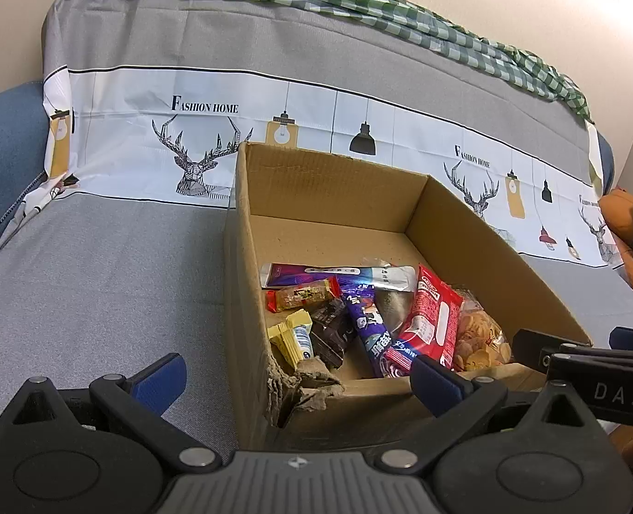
The estimated depth of the long silver-purple packet @ <341, 274> from the camera is 34 cm.
The vector from the dark chocolate pack @ <331, 335> to the open cardboard box @ <337, 187> has a length of 24 cm.
From the look of it, the purple wrapper @ <367, 330> is 28 cm from the camera.
Of the surface at <188, 325> and the yellow packet @ <293, 338>, nearest the camera position is the yellow packet @ <293, 338>.
The estimated depth of the dark chocolate pack @ <331, 335> from the camera is 29 cm.
Seen from the camera, the open cardboard box @ <337, 187> lies at a depth of 46 cm.
Comparing the surface at <201, 51> with the red biscuit pack @ <432, 321>, the nearer to the camera is the red biscuit pack @ <432, 321>.
